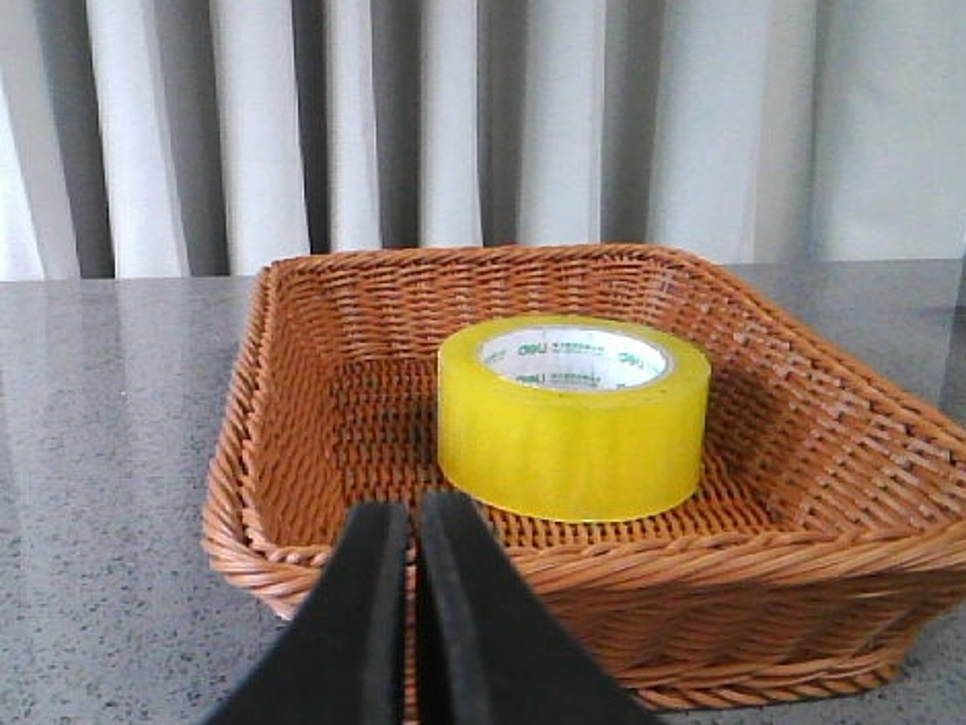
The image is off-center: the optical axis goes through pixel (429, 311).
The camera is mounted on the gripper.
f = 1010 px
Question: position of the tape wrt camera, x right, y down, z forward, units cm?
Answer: (5.3, 3.9, 36.9)

